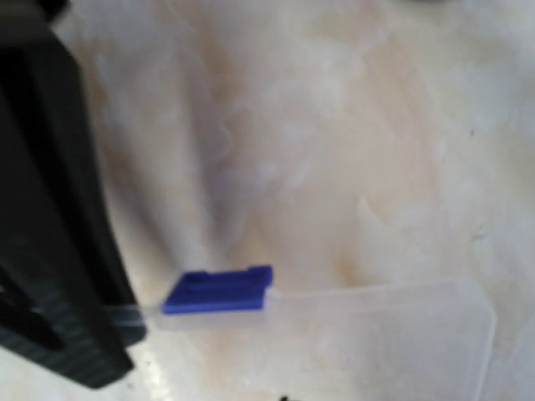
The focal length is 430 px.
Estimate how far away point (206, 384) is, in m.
0.145
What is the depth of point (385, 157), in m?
0.146
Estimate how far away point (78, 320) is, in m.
0.087
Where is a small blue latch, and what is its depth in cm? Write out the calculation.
Position in the image: (201, 291)
Endpoints: (170, 293), (266, 287)
Size in pixels = sqrt((266 - 170)**2 + (293 - 287)**2) = 96 px
Actual size ~ 2.4 cm
Depth = focal length * actual size / size in pixels = 430 * 2.4 / 96 = 10.8 cm
